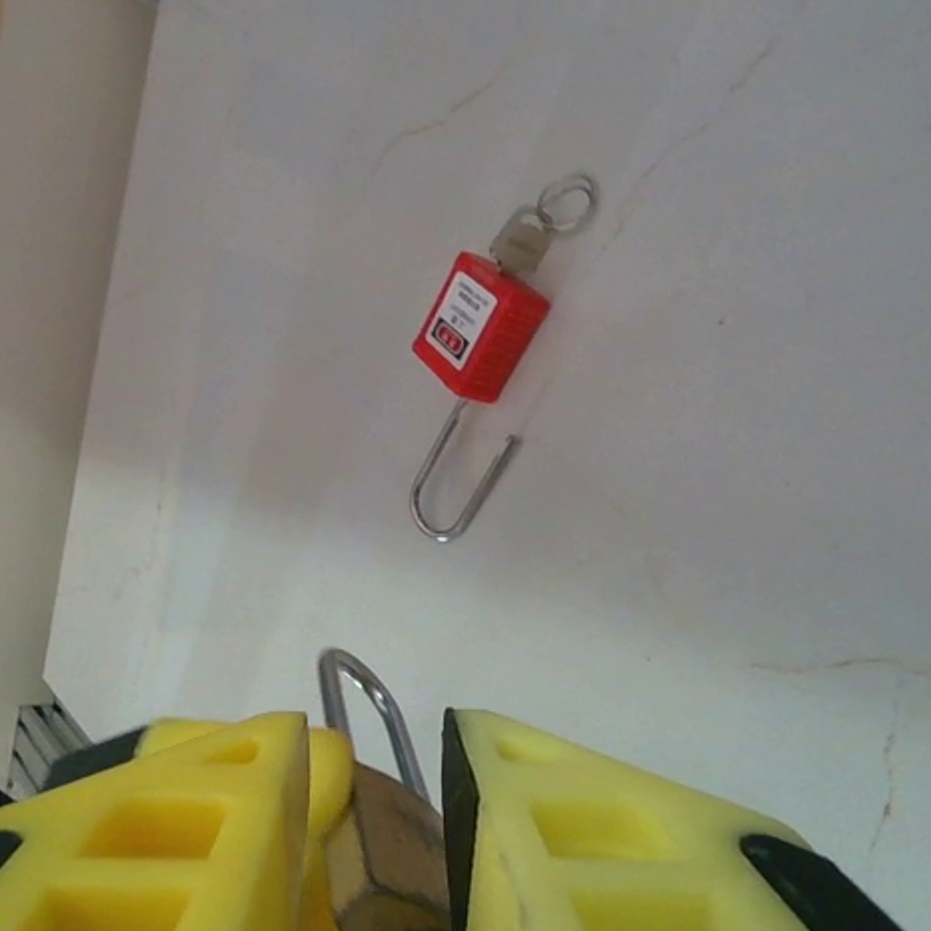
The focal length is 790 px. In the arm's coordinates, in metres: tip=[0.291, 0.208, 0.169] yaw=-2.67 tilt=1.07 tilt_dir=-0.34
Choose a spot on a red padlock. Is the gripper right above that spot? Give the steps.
Red padlock: pixel (484, 328)
Going straight down, the gripper lands at: (887, 703)
Error right in the picture ≈ -0.108 m
Error up in the picture ≈ 0.127 m
Picture right, in the arm's axes = (cos(yaw), sin(yaw)) = (cos(-2.67), sin(-2.67)) = (-0.891, -0.454)
Picture up, in the arm's axes = (-sin(yaw), cos(yaw)) = (0.454, -0.891)
Move = error right · picture right + error up · picture up = -0.108 · (-0.891, -0.454) + 0.127 · (0.454, -0.891) = (0.154, -0.064) m
Goal = tip + move = (0.291, 0.208) + (0.154, -0.064) = (0.445, 0.144) m
Distance to move = √(0.154² + (-0.064)²) = 0.167 m
Lined up (within 0.02 m)? 0.167 ≥ 0.02, so no
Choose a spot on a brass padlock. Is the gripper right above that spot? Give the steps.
Brass padlock: pixel (404, 870)
Going straight down, the gripper lands at: (887, 703)
Error right in the picture ≈ -0.011 m
Error up in the picture ≈ -0.018 m
Picture right, in the arm's axes = (cos(yaw), sin(yaw)) = (cos(-2.67), sin(-2.67)) = (-0.891, -0.454)
Picture up, in the arm's axes = (-sin(yaw), cos(yaw)) = (0.454, -0.891)
Move = error right · picture right + error up · picture up = -0.011 · (-0.891, -0.454) + (-0.018) · (0.454, -0.891) = (0.002, 0.021) m
Goal = tip + move = (0.291, 0.208) + (0.002, 0.021) = (0.293, 0.229) m
Distance to move = √(0.002² + 0.021²) = 0.021 m
Lined up (within 0.02 m)? 0.021 ≥ 0.02, so no
